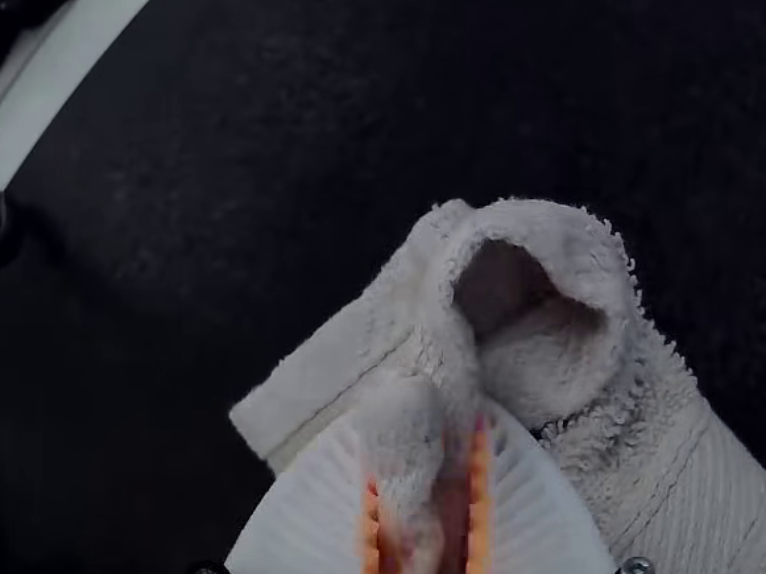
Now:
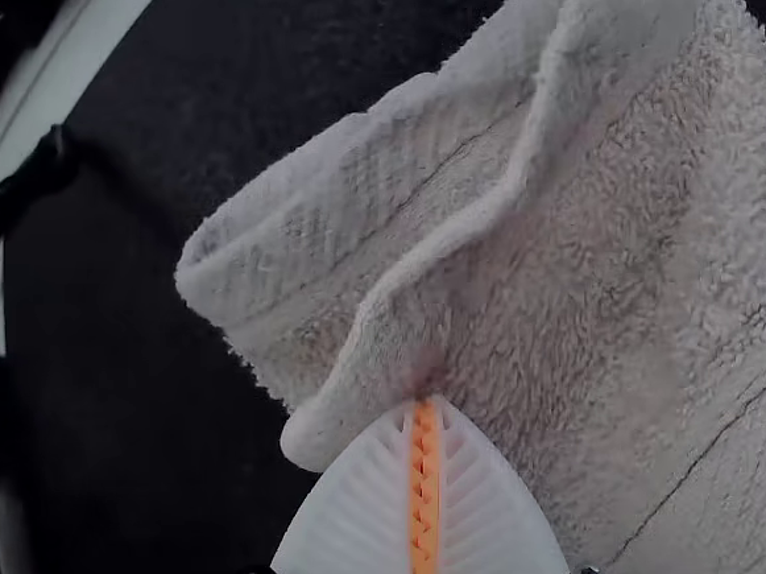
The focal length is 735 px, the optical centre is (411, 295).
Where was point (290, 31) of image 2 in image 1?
[218, 130]
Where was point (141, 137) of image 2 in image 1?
[78, 220]
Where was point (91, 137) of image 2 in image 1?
[32, 209]
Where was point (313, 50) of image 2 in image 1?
[238, 156]
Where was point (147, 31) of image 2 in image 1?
[85, 103]
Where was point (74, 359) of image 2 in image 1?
[19, 432]
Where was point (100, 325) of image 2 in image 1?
[42, 404]
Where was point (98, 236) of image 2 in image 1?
[38, 315]
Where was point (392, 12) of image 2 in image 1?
[313, 125]
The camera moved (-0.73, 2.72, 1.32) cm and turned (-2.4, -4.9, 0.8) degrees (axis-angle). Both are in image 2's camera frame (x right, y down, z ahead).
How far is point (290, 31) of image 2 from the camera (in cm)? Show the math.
Same point in image 1: (218, 130)
Lens distortion: too large to triangulate
Estimated depth ≈ 26.7 cm
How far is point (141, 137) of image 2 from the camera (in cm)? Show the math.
Same point in image 1: (78, 220)
Lens distortion: too large to triangulate
Estimated depth ≈ 32.5 cm
